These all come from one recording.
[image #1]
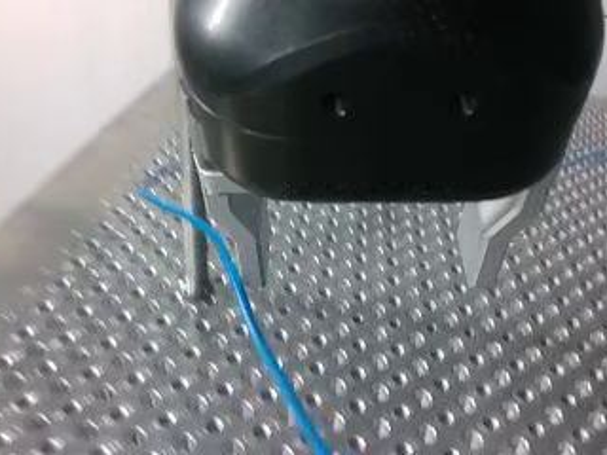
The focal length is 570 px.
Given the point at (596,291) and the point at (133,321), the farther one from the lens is the point at (596,291).
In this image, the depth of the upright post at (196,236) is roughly 298 mm.
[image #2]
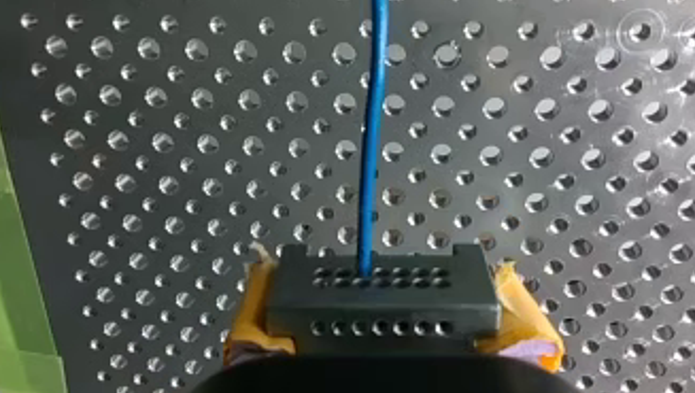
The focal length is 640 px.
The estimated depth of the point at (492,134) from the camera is 256 mm.
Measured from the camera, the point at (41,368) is 345 mm away.
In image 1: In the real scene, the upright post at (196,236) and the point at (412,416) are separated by 138 mm, point to point.
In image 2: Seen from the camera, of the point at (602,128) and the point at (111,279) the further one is the point at (111,279).
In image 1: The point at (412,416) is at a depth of 254 mm.
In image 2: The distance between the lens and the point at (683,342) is 281 mm.
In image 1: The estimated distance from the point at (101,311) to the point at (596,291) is 287 mm.
